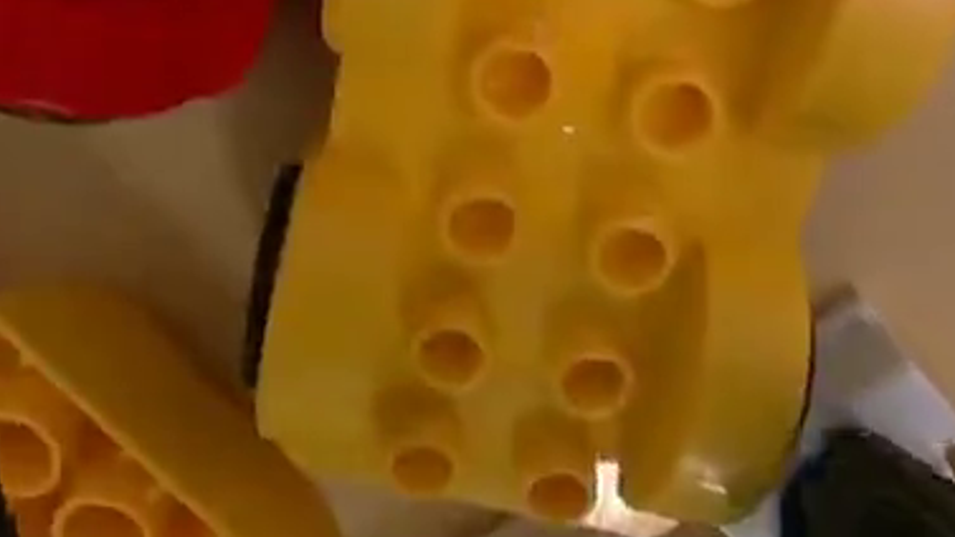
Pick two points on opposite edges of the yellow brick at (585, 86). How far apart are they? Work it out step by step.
Actual span ≈ 5.2 cm
Edge pixels: (326, 33), (854, 141)
Span in pixels = √((854 - 326)² + (141 - 33)²) = 539 px
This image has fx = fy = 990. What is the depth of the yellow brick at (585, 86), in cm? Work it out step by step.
Distance = focal length · actual span / span in pixels = 990 · 5.2 / 539 = 9.6 cm
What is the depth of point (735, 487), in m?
0.102
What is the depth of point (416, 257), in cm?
10.3
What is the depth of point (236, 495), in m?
0.126
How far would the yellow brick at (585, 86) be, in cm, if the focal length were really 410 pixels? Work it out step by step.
Distance = focal length · actual span / span in pixels = 410 · 5.2 / 539 = 4.0 cm
